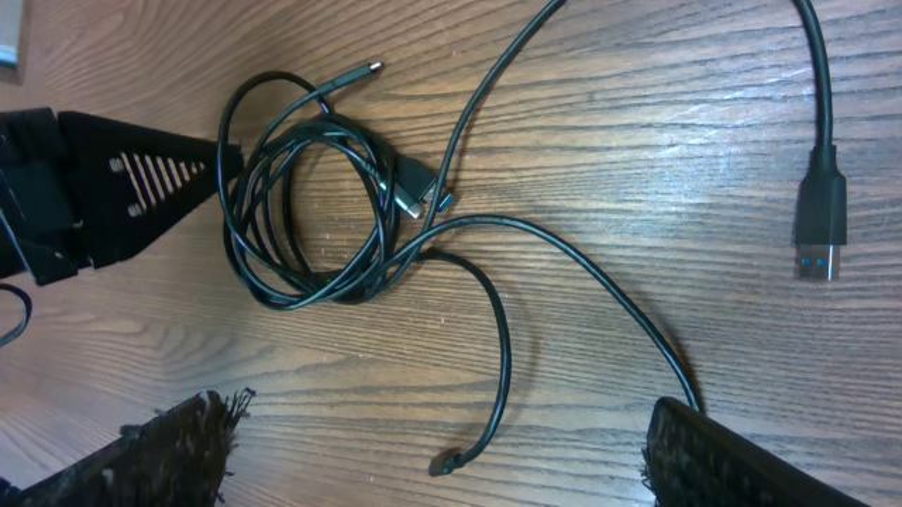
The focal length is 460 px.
1. Find the depth of the plug near <819, 211>. Answer in metres. Return JSON.
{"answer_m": 0.17}
2. The gripper should point straight at the plug near <819, 211>. How far must it move in each in-plane direction, in metres? Return JSON. Use signs: + is right and down.
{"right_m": 0.14, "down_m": -0.01}
